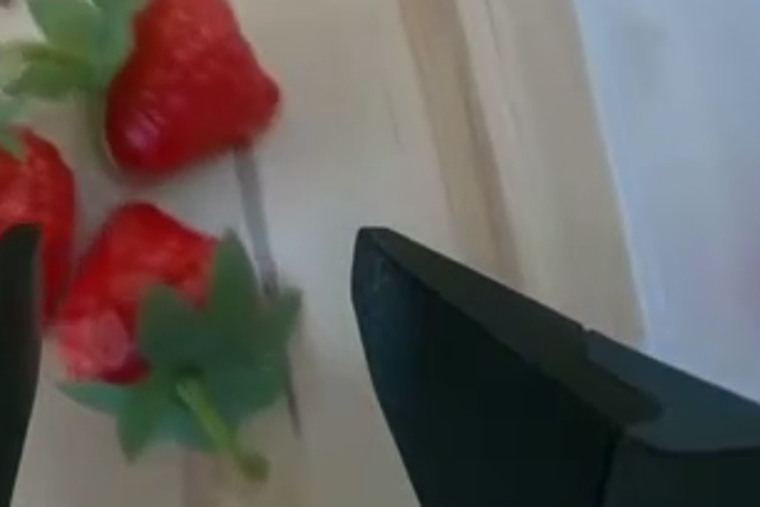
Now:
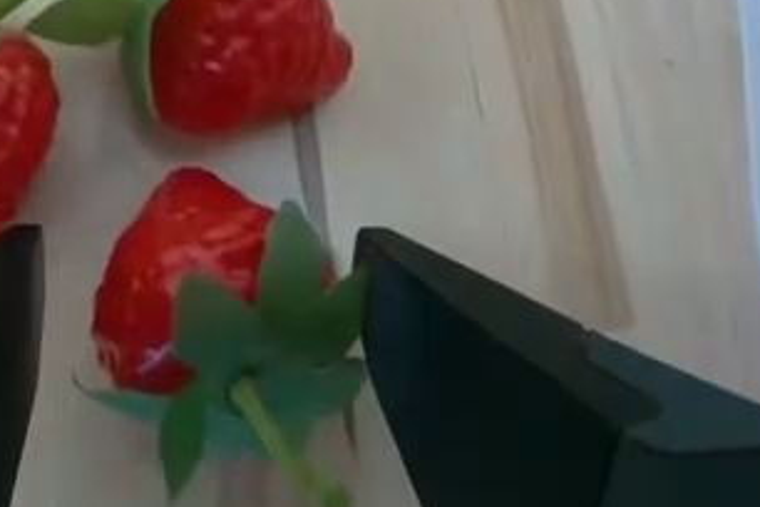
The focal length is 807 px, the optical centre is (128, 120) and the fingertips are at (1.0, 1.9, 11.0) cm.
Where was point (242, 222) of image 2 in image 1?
[187, 248]
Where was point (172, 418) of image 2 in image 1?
[131, 404]
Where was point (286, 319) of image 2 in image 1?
[227, 326]
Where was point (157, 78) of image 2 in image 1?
[111, 128]
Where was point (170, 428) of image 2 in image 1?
[129, 412]
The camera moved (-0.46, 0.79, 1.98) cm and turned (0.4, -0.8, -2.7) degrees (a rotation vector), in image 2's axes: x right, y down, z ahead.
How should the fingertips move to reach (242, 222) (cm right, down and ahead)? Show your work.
In image 1: (187, 248)
Lens distortion: small
With the camera's turn undone = (187, 248) rotated by (-0.4, 0.8, 2.7) degrees = (192, 257)
Disparity in x = 192 − 242 = -50 px
Pixels from centre = 192 − 128 = 64 px
Depth = (focal length × move right − pixels from centre × move ahead) ÷ disparity = (807 × (-0.46) − 64 × 1.98) ÷ (-50) = (-371.22 − 126.72) ÷ (-50) = -497.94 ÷ (-50) = 10.0 cm
Right of the camera = (x − centre x) × depth ÷ focal length = (242 − 128) × 10.0 ÷ 807 = 1.4 cm
Down from the camera = (y − centre y) × depth ÷ focal length = (222 − 120) × 10.0 ÷ 807 = 1.3 cm
From the fingertips = (right, down, depth) − fingertips = (1.4, 1.3, 10.0) − (1.0, 1.9, 11.0) = (0.4, -0.6, -1.0) cm
Would closing now pinch that exact spot? yes
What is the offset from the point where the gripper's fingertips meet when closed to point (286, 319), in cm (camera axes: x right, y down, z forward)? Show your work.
In image 1: (227, 326)
Lens distortion: small
With the camera's turn undone = (227, 326) rotated by (-0.4, 0.8, 2.7) degrees = (229, 337)
Disparity in x = 229 − 286 = -57 px
Pixels from centre = 229 − 128 = 101 px
Depth = (focal length × move right − pixels from centre × move ahead) ÷ disparity = (807 × (-0.46) − 101 × 1.98) ÷ (-57) = (-371.22 − 199.98) ÷ (-57) = -571.2 ÷ (-57) = 10.0 cm
Right of the camera = (x − centre x) × depth ÷ focal length = (286 − 128) × 10.0 ÷ 807 = 2.0 cm
Down from the camera = (y − centre y) × depth ÷ focal length = (319 − 120) × 10.0 ÷ 807 = 2.5 cm
From the fingertips = (right, down, depth) − fingertips = (2.0, 2.5, 10.0) − (1.0, 1.9, 11.0) = (1.0, 0.6, -1.0) cm
Would closing now pinch that exact spot? yes
